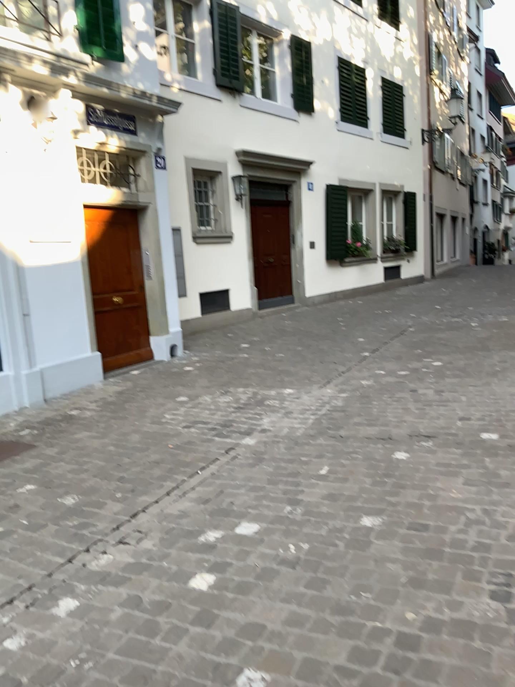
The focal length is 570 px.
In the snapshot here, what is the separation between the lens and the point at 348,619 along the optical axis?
1.94 m

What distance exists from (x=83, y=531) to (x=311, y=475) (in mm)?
1236

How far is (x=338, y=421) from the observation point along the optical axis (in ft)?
13.6

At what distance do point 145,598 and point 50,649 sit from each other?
1.20 feet

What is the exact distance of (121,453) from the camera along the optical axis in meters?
3.80

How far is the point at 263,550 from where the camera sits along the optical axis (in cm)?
246

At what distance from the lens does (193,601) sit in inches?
84.1

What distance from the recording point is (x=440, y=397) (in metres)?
4.48

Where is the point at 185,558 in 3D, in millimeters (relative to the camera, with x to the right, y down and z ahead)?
(-305, 951, 2453)

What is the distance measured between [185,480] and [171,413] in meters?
1.35

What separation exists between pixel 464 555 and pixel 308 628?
28.5 inches

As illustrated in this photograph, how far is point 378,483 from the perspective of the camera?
3.00 metres

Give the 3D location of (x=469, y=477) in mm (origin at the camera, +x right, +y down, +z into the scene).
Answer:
(1096, 728, 2945)

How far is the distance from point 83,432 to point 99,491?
113 cm

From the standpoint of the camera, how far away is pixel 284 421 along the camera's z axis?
4246 mm

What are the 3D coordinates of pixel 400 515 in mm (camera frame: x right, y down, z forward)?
(658, 822, 2627)

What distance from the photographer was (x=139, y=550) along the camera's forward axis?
256 centimetres
